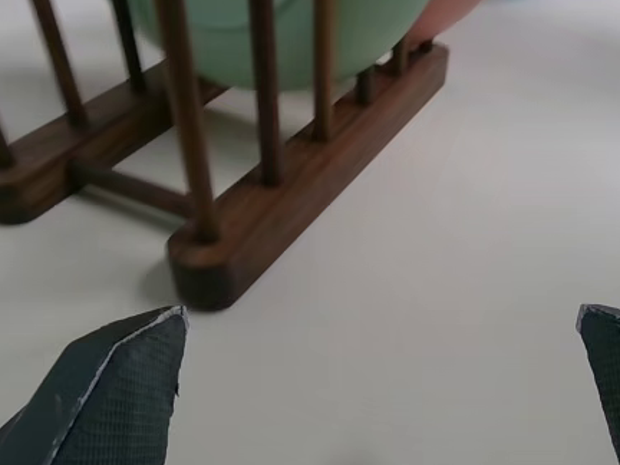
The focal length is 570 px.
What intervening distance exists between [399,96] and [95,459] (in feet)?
0.805

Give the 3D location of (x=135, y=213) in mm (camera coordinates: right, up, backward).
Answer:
(-74, 8, -246)

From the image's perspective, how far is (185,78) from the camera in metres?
0.163

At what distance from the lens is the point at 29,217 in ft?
0.772

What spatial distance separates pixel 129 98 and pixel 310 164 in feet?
0.346

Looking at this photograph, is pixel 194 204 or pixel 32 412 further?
pixel 194 204

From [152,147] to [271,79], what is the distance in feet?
0.357

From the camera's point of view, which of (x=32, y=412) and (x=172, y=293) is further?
(x=172, y=293)

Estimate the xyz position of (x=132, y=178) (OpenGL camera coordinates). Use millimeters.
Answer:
(-70, 21, -230)

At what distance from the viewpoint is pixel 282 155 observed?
0.212 m

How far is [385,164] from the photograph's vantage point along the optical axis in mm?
281

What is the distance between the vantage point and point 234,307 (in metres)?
0.204

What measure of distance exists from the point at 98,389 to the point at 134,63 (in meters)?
0.228

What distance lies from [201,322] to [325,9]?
0.382 feet

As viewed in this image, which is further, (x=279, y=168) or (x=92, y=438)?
(x=279, y=168)

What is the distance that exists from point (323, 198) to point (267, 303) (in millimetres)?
55

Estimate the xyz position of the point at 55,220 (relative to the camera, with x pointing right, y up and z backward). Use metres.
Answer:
(-0.107, 0.005, -0.242)

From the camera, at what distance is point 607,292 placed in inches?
8.05

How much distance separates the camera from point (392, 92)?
0.915 feet

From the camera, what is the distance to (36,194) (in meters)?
0.234

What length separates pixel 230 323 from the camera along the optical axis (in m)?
0.198
